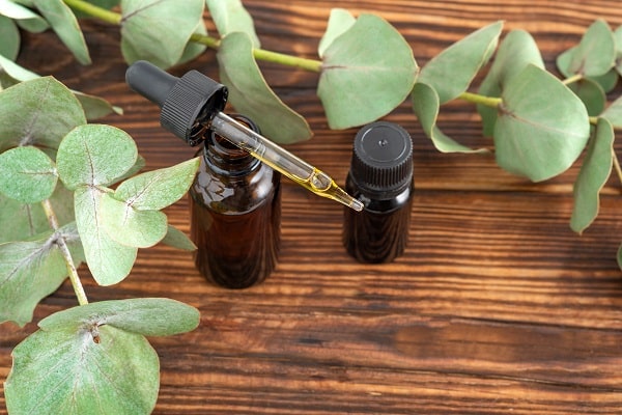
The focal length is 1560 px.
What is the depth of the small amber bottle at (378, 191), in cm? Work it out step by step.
Edges: (382, 121), (376, 263)
Real size ≈ 5.3 cm
Size in pixels = √((382 - 376)² + (263 - 121)²) = 142 px
Depth = focal length · real size / size in pixels = 1560 · 5.3 / 142 = 58.2 cm
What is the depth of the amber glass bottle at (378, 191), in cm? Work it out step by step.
Edges: (382, 121), (375, 263)
Real size ≈ 5.3 cm
Size in pixels = √((382 - 375)² + (263 - 121)²) = 142 px
Depth = focal length · real size / size in pixels = 1560 · 5.3 / 142 = 58.2 cm
